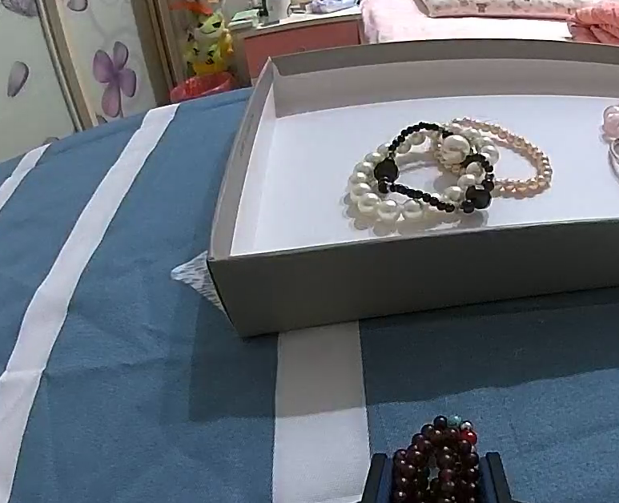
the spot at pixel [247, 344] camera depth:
6 inches
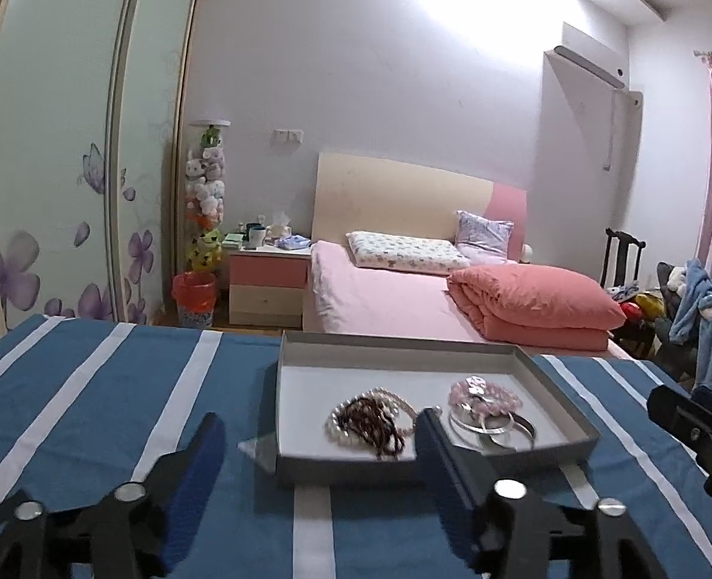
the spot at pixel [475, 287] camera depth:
60 inches
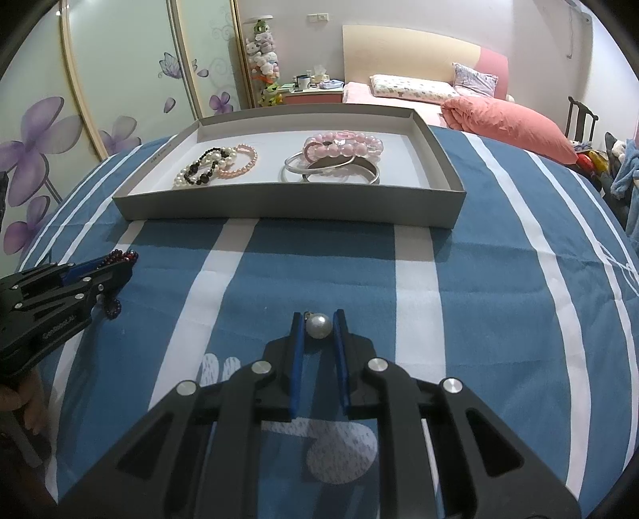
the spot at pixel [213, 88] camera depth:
52 inches
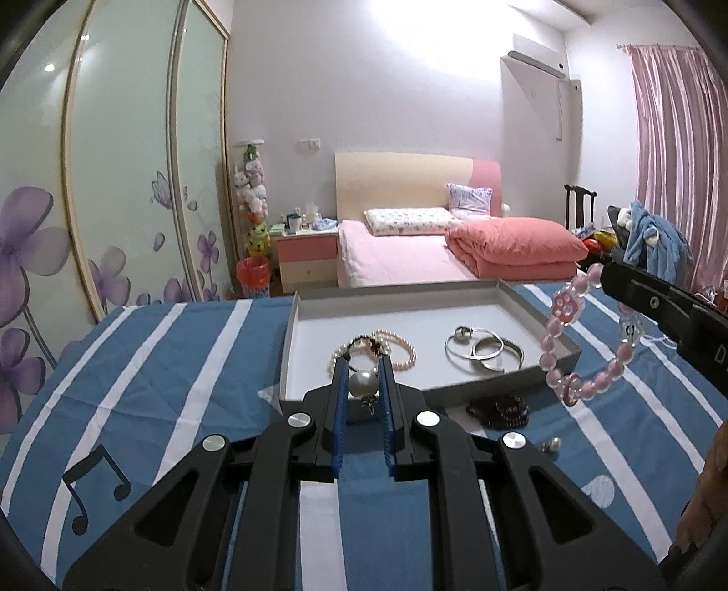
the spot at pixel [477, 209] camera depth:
83 inches
